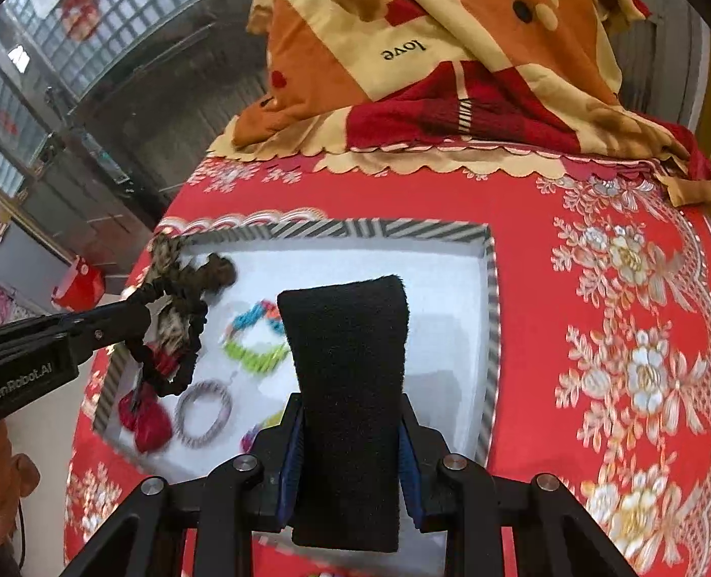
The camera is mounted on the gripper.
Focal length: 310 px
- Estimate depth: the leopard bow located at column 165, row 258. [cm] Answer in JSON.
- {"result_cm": 27.3}
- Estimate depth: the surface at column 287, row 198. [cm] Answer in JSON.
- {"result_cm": 33.4}
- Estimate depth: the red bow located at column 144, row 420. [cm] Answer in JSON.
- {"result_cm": 21.5}
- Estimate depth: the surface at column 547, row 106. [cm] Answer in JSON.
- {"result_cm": 27.3}
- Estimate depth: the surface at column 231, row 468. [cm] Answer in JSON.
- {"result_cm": 6.8}
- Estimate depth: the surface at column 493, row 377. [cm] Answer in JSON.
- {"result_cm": 15.5}
